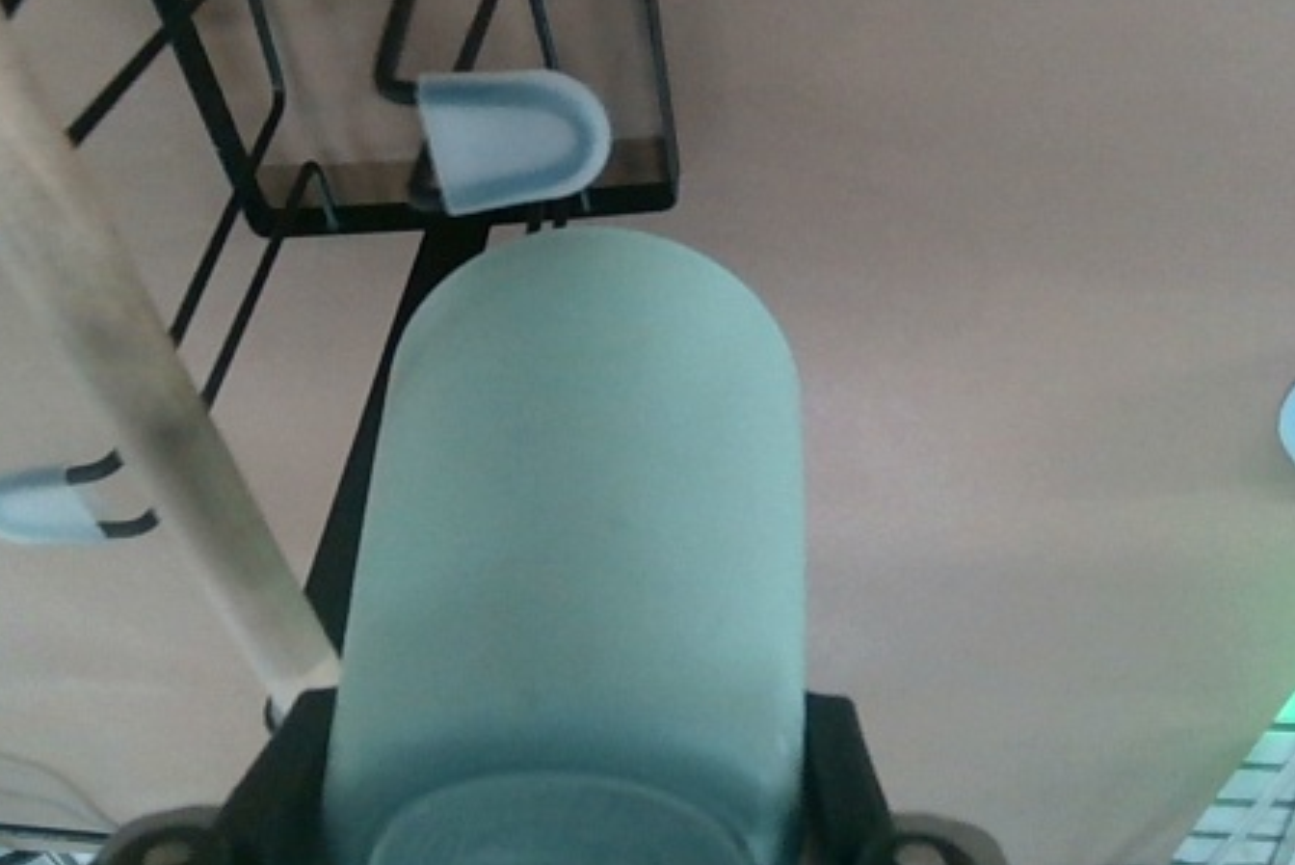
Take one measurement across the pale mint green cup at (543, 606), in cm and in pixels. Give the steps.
True span ≈ 5.8 cm
Edge pixels: (355, 596), (805, 621)
Span in the image = sqrt((805 - 355)^2 + (621 - 596)^2) = 451 px
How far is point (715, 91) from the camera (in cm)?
31.3
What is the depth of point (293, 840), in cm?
12.7
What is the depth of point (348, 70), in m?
0.32
